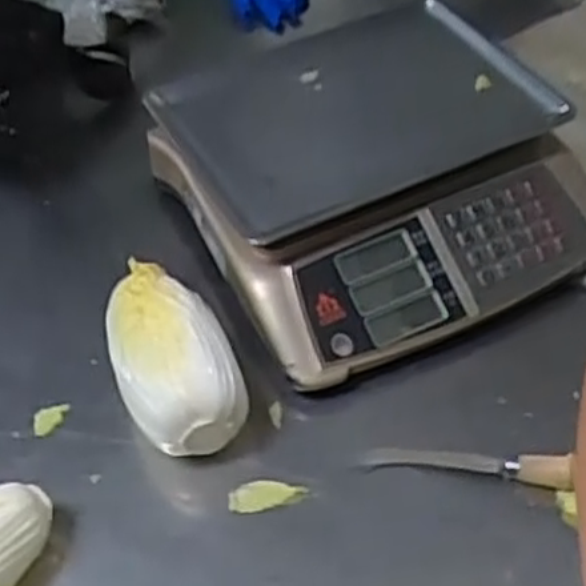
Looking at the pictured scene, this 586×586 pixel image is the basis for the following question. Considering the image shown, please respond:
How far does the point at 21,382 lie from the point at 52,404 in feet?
0.11

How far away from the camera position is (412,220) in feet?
2.54

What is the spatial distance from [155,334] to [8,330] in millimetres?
161

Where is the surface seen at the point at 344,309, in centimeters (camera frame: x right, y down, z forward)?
(4.1, 1.4, 76.2)

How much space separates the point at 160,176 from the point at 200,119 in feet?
0.24

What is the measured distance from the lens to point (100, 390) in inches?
30.65

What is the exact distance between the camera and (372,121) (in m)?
0.83

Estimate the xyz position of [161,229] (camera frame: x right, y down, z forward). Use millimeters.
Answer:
(-117, -56, 839)

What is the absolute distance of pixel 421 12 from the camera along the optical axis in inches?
32.63

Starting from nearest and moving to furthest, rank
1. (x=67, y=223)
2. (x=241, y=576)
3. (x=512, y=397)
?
1. (x=241, y=576)
2. (x=512, y=397)
3. (x=67, y=223)

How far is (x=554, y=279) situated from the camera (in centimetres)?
79.1

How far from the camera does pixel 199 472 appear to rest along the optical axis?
2.425 feet

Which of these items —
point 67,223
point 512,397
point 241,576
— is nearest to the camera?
point 241,576

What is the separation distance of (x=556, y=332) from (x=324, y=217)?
8.74 inches

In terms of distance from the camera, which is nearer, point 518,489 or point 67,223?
point 518,489

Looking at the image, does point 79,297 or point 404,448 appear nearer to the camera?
point 404,448

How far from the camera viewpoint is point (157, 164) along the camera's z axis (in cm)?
83.7

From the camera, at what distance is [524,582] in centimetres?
66.2

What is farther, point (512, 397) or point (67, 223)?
point (67, 223)

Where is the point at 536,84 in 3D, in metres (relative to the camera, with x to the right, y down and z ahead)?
(0.197, -0.169, 0.784)

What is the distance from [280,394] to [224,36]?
36.9cm

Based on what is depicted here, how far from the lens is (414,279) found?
0.77 meters
